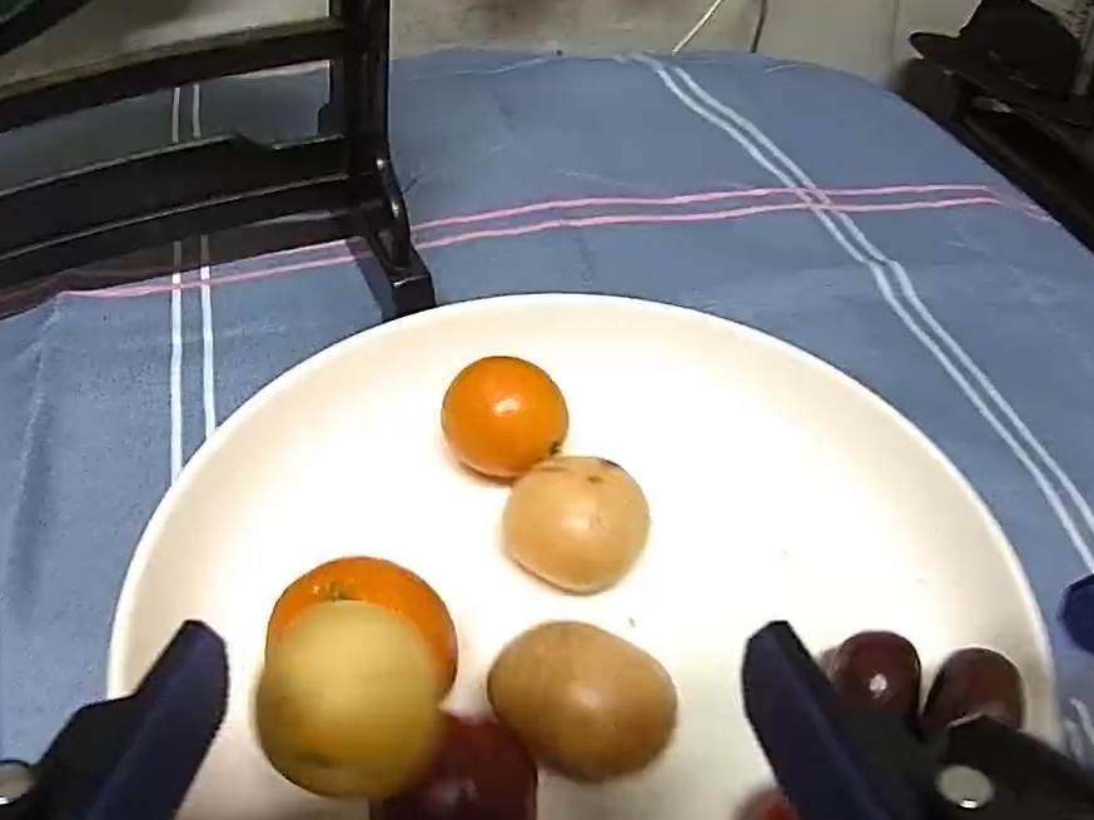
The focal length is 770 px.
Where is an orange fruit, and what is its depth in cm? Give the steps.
Position in the image: (502, 415)
Opposite edges: (448, 450), (555, 382)
Apparent size = √((555 − 448)² + (450 − 382)²) = 127 px
True size ≈ 3.8 cm
Distance from the camera = focal length × true size ÷ apparent size = 770 × 3.8 ÷ 127 = 23.0 cm
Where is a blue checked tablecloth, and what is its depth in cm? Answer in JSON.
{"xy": [607, 178], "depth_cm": 37.0}
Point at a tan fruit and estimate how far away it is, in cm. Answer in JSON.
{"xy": [583, 696], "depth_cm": 15.9}
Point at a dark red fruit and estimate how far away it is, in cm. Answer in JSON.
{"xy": [465, 791], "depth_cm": 14.4}
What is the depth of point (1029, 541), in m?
0.230
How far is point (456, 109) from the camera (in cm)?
41.8
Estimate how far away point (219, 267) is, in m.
0.330
